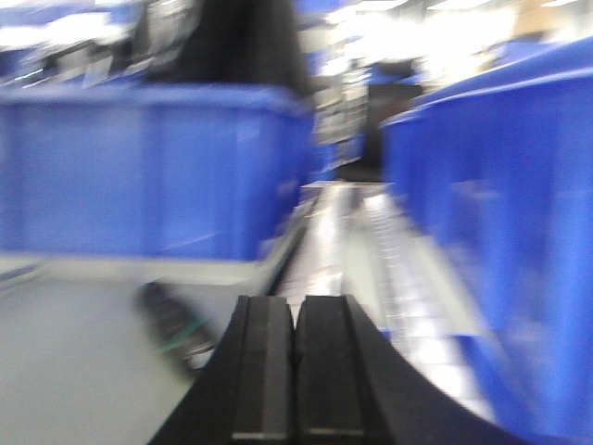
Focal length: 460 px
Ranking pixel column 31, row 134 and pixel column 49, row 371 by depth, the farther comes out as pixel column 31, row 134.
Of pixel column 457, row 280 and pixel column 275, row 425, nearest the camera position is pixel column 275, row 425.
The picture puts pixel column 82, row 140 at a depth of 0.398 metres.
The distance of pixel column 457, row 280 from pixel column 77, row 161 is about 0.355 metres.
Pixel column 77, row 161 has a depth from the camera of 0.402 metres.
The picture puts pixel column 478, row 119 at a depth of 0.331 metres.
